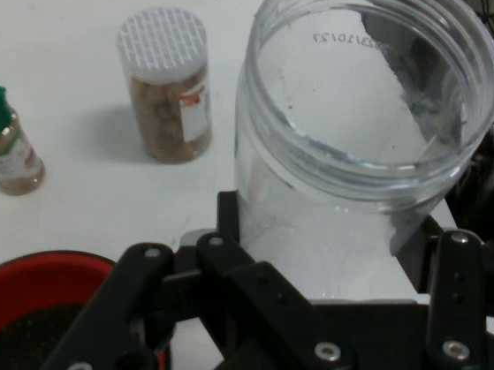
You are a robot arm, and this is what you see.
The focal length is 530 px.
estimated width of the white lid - 0.061 m
